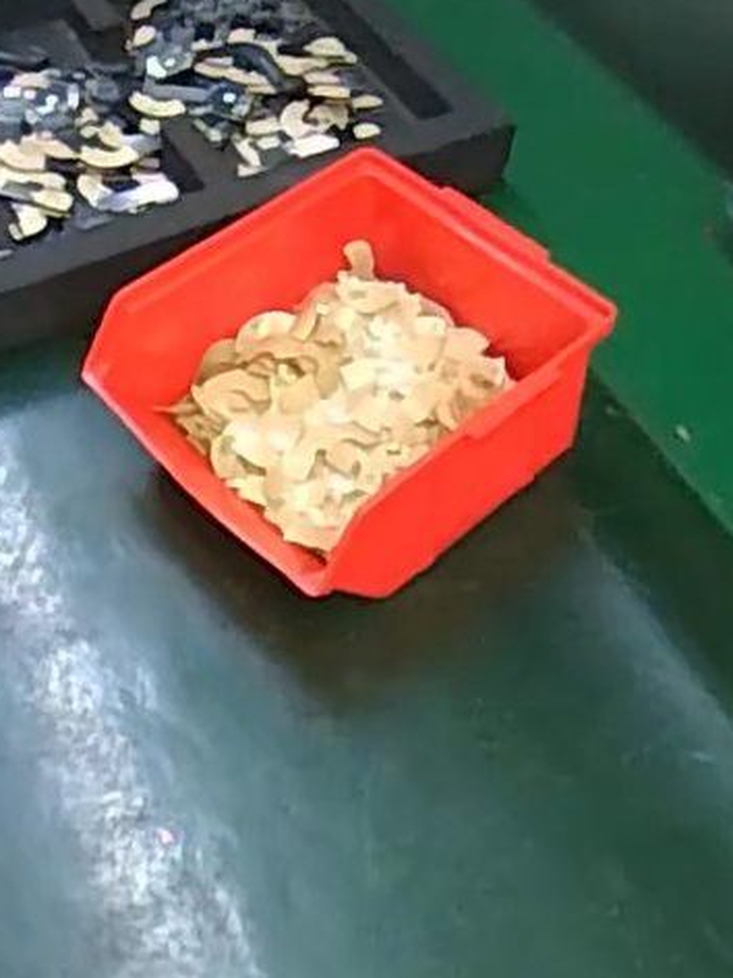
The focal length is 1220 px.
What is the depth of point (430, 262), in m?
0.38
